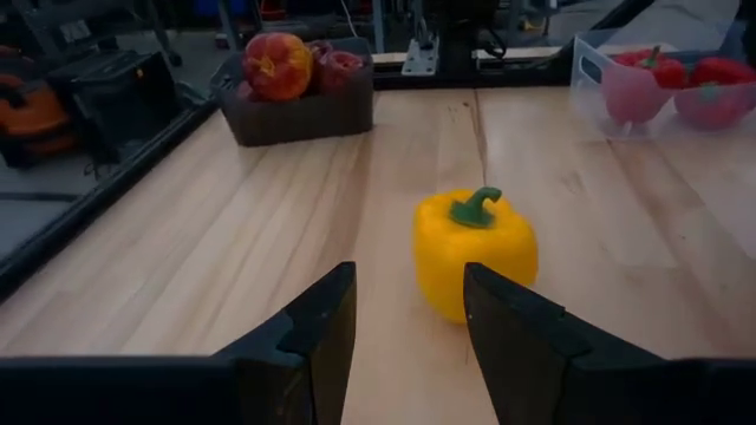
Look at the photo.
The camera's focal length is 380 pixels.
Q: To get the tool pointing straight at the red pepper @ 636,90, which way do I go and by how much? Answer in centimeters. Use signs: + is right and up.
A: +24.5, +4.4
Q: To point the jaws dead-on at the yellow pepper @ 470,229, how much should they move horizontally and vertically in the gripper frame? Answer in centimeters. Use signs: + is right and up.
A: +4.1, -2.7
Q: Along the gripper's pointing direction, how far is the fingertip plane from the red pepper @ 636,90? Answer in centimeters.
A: 30.5
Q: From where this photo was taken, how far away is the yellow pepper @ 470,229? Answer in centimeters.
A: 21.9
